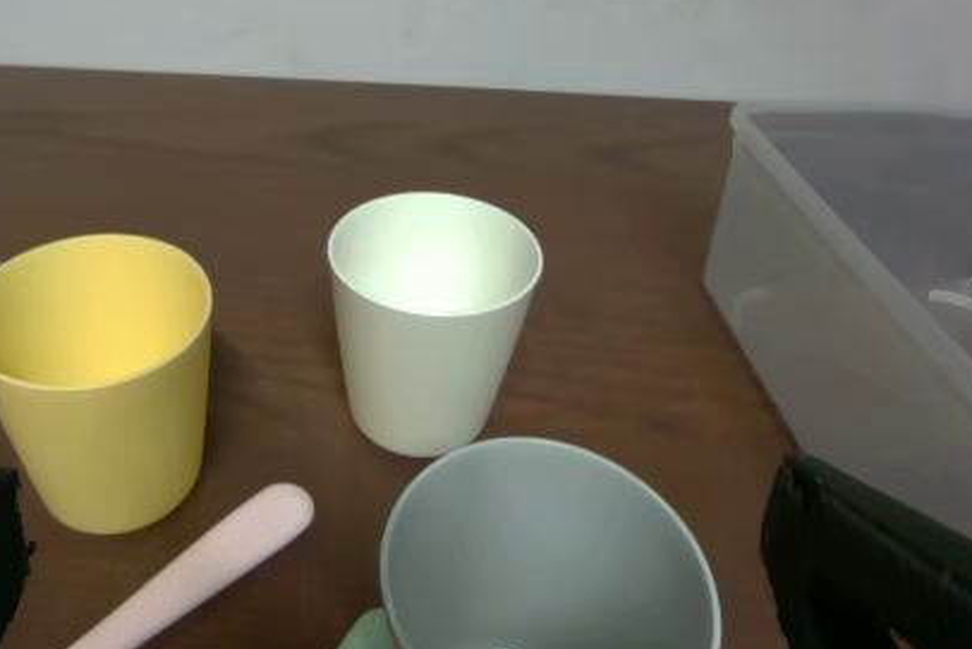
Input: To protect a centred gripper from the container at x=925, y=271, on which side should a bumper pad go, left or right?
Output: Right
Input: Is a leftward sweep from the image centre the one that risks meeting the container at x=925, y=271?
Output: No
